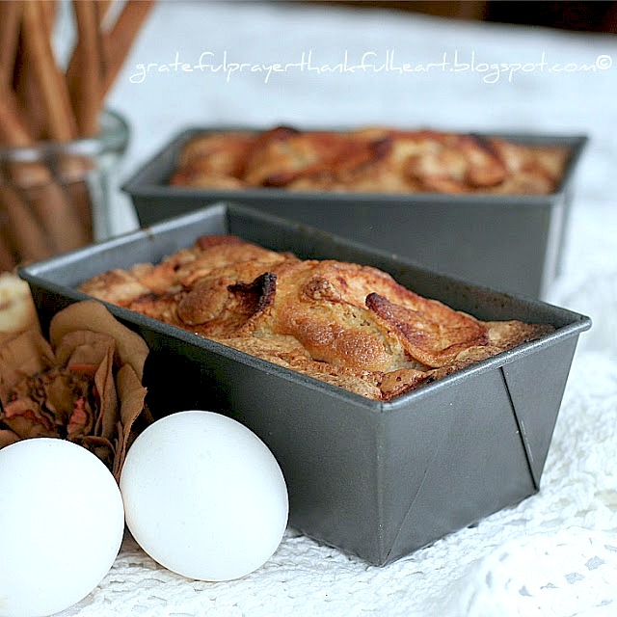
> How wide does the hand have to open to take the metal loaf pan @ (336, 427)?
8.7 cm.
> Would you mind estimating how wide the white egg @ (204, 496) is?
4.6 cm.
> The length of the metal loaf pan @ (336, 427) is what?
16.8 cm.
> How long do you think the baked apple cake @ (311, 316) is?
14.4 cm.
